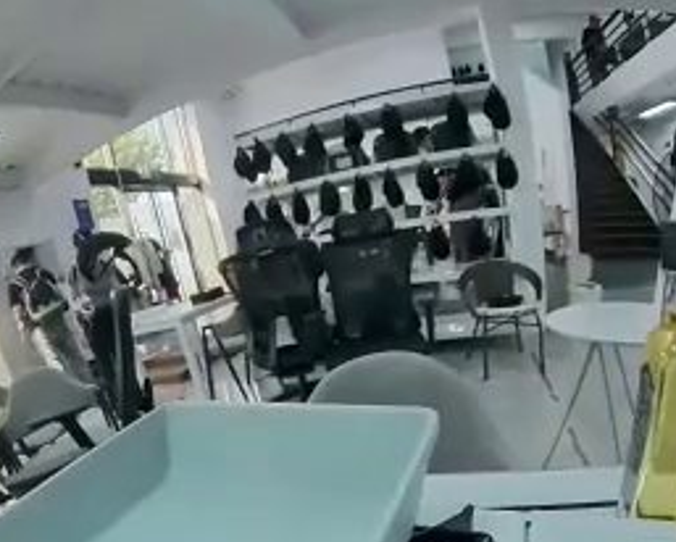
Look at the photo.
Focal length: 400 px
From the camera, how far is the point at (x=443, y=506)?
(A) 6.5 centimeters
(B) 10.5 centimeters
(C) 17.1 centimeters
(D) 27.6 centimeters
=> D
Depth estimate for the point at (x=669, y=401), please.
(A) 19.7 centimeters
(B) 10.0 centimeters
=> A
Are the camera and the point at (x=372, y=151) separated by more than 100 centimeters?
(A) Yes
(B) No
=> A
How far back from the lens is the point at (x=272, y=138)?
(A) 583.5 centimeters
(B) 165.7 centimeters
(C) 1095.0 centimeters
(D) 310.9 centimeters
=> D
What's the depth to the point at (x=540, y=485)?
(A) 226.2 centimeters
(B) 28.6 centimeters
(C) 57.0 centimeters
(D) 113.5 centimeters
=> B
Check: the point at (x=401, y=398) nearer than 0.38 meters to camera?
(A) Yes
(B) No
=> B
